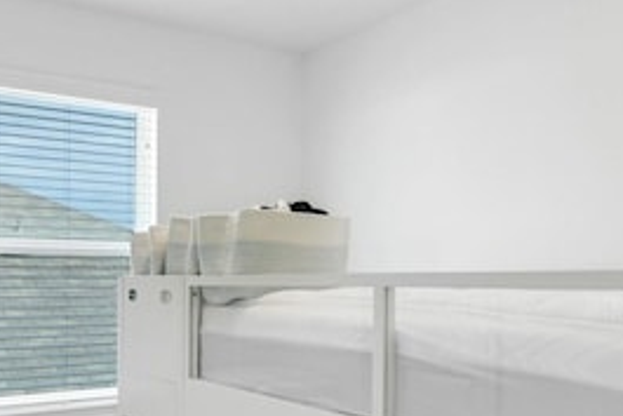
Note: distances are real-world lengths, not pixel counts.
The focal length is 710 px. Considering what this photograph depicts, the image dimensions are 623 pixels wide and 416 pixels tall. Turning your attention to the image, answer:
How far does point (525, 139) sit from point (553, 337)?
196cm

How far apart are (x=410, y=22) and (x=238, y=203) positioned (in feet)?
3.82

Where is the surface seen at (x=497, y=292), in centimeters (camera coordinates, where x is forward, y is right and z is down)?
(123, 31, 15)

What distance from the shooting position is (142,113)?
3395 mm

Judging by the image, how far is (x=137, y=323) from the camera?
2.04 metres

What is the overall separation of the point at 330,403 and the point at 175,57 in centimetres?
246

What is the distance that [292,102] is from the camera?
3908mm

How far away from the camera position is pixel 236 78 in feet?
12.1

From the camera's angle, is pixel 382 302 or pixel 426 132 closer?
pixel 382 302

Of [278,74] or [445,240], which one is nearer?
[445,240]

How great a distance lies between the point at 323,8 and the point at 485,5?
707 mm

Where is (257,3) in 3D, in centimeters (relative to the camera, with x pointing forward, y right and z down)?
(325, -25, -89)

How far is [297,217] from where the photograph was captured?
5.97ft

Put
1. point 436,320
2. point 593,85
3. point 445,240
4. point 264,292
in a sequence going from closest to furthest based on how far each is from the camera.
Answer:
point 436,320, point 264,292, point 593,85, point 445,240

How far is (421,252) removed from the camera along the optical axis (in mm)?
3227

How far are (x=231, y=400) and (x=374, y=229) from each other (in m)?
1.94

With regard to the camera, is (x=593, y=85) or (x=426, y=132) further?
(x=426, y=132)

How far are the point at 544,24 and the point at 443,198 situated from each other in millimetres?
769

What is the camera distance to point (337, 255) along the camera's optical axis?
1.92m

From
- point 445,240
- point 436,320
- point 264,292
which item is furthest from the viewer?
point 445,240

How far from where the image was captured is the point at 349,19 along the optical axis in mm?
3489

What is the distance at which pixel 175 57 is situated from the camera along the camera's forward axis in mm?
3466

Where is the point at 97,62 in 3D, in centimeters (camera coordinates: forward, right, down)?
(320, -97, -65)
